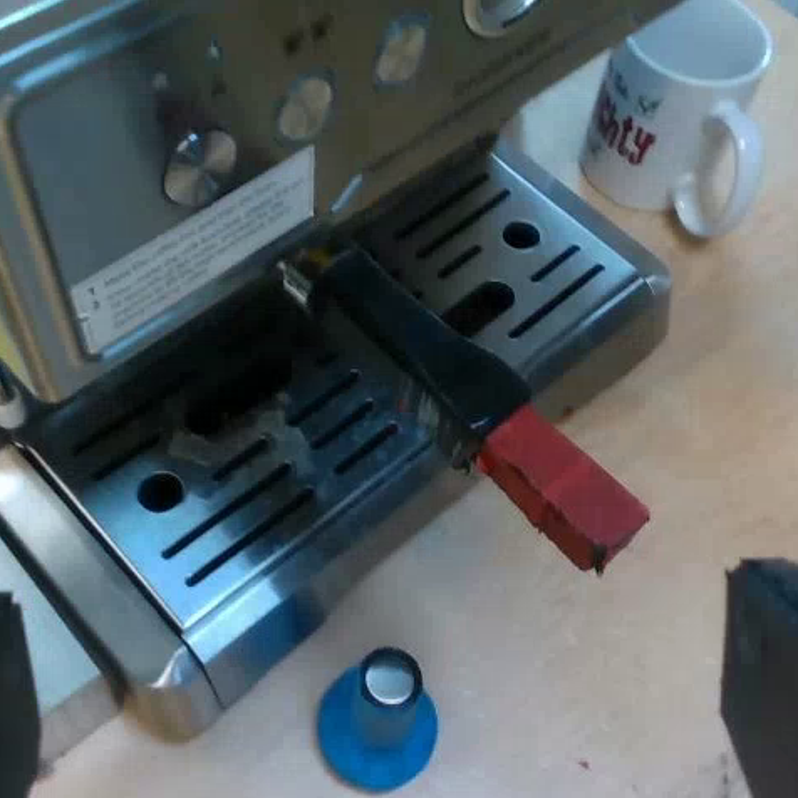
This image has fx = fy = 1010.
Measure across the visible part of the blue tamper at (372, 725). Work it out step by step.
Actual span ≈ 5.2 cm
Edges: (318, 749), (432, 699)
Span in pixels = √((432 - 318)² + (749 - 699)²) = 124 px
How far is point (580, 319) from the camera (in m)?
0.482
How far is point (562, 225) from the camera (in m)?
0.513
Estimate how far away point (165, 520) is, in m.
0.416
